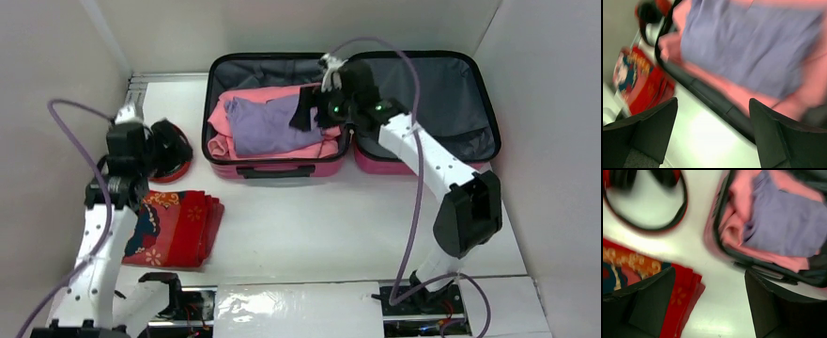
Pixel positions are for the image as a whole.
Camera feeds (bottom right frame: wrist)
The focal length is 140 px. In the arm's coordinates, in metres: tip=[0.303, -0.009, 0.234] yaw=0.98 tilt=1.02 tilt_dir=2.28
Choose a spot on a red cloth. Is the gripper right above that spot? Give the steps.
Red cloth: pixel (678, 293)
Where the gripper would land: (681, 267)
Gap right in the picture ≈ -0.004 m
Gap up in the picture ≈ -0.057 m
Picture right, in the arm's axes = (cos(yaw), sin(yaw)) = (cos(0.98), sin(0.98)) = (0.557, 0.830)
Picture up, in the arm's axes = (-sin(yaw), cos(yaw)) = (-0.830, 0.557)
Move = gap right · picture right + gap up · picture up = -0.004 · (0.557, 0.830) + (-0.057) · (-0.830, 0.557) = (0.045, -0.035) m
Target = tip + move = (0.303, -0.009) + (0.045, -0.035) = (0.348, -0.044) m
Distance to move = √(0.045² + (-0.035)²) = 0.057 m
Lined up (within 0.02 m)? 0.057 ≥ 0.02, so no
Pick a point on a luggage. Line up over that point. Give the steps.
Luggage: pixel (718, 212)
Where the gripper would land: (681, 267)
Gap right in the picture ≈ 0.057 m
Gap up in the picture ≈ 0.114 m
Picture right, in the arm's axes = (cos(yaw), sin(yaw)) = (cos(0.98), sin(0.98)) = (0.557, 0.830)
Picture up, in the arm's axes = (-sin(yaw), cos(yaw)) = (-0.830, 0.557)
Move = gap right · picture right + gap up · picture up = 0.057 · (0.557, 0.830) + 0.114 · (-0.830, 0.557) = (-0.063, 0.111) m
Target = tip + move = (0.303, -0.009) + (-0.063, 0.111) = (0.240, 0.102) m
Distance to move = √((-0.063)² + 0.111²) = 0.128 m
Lined up already (within 0.02 m)? 0.128 ≥ 0.02, so no
